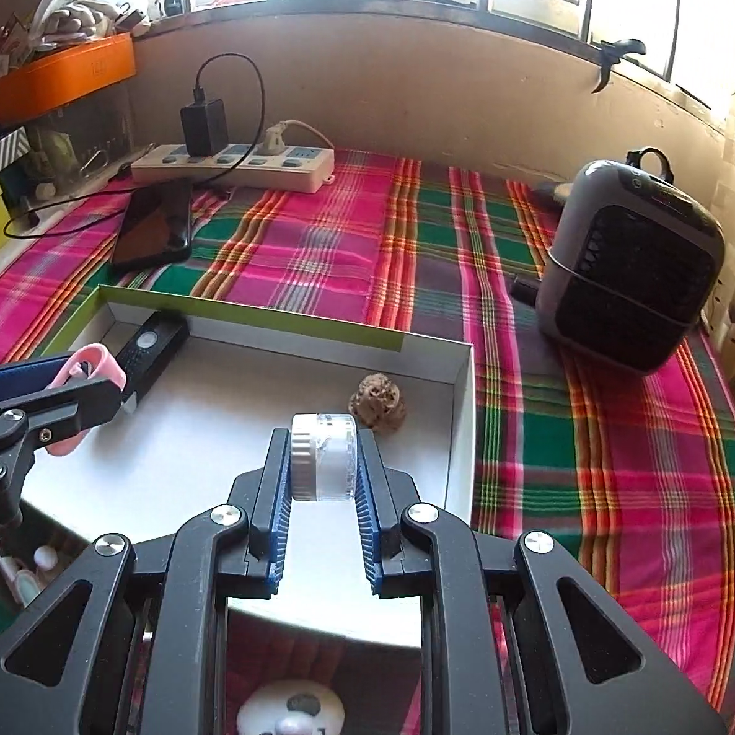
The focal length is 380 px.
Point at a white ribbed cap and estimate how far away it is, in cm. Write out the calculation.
Position in the image: (325, 456)
Edges: (323, 413), (323, 501)
Size in pixels = 501 - 413 = 88 px
Real size ≈ 2.6 cm
Depth = focal length × real size / size in pixels = 380 × 2.6 / 88 = 11.2 cm
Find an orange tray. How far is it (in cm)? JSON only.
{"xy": [54, 78], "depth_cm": 30.2}
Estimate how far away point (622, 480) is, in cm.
16.2
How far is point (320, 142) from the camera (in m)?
0.460
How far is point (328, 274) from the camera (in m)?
0.281
